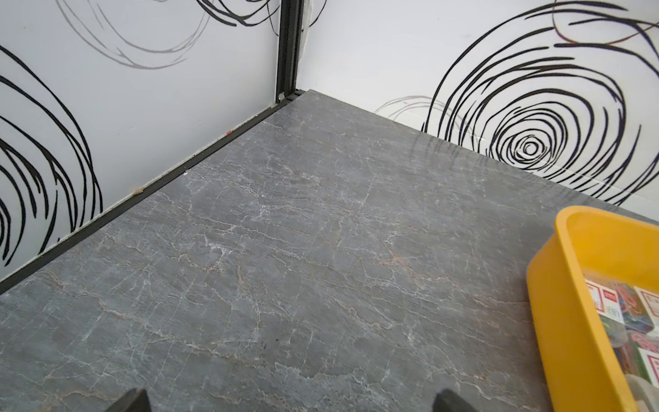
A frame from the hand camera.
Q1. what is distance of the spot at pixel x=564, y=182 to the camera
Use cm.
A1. 52.6 cm or so.

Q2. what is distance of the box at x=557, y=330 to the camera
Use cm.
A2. 24.7 cm or so.

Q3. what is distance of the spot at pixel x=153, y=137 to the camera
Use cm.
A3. 36.9 cm or so.

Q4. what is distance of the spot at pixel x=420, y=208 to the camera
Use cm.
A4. 38.4 cm or so.

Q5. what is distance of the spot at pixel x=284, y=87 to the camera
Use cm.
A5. 60.7 cm or so.

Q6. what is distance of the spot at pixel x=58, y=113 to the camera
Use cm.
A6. 26.1 cm or so.

